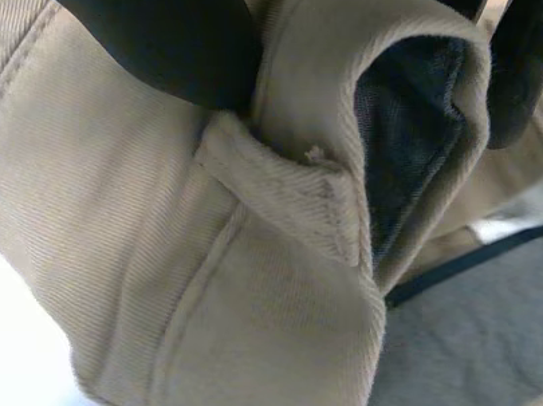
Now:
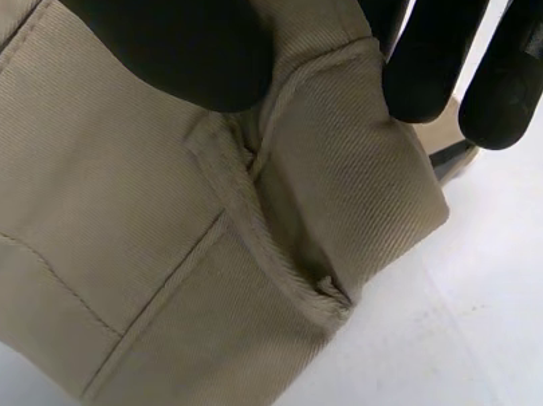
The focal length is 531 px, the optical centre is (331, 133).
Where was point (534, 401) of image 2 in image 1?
out of view
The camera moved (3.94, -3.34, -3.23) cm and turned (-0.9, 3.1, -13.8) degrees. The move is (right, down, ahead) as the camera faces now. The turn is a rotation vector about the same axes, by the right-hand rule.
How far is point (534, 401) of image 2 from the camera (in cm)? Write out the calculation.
Match in image 1: out of view, so can't triangulate
Estimated depth ≈ 25.1 cm
